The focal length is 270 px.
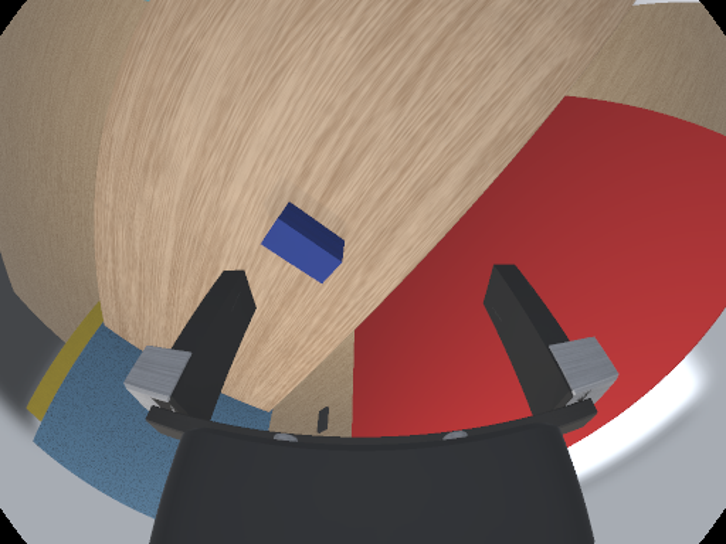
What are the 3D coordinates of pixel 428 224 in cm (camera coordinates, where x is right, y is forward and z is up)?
(9.9, 39.3, 7.1)

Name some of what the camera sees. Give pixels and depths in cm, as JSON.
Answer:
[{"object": "block", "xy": [305, 242], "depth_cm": 34.1}]

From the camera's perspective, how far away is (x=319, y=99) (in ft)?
0.953

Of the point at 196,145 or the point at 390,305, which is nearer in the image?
the point at 196,145

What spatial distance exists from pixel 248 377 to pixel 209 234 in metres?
0.423

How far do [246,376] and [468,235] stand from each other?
33.24 inches

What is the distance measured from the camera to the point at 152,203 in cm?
35.9

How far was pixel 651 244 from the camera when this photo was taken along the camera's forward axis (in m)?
0.310

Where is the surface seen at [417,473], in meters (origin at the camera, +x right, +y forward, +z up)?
(0.009, 0.036, -0.034)

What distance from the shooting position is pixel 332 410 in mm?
2547

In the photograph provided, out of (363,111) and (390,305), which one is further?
(390,305)

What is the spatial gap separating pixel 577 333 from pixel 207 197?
71.5 cm

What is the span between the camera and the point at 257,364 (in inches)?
23.65

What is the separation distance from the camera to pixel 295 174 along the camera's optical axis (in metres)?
0.349

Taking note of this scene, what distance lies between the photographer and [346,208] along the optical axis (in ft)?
1.245

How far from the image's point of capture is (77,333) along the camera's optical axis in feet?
3.941

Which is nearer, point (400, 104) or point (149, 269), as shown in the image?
point (400, 104)

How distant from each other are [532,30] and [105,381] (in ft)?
3.881
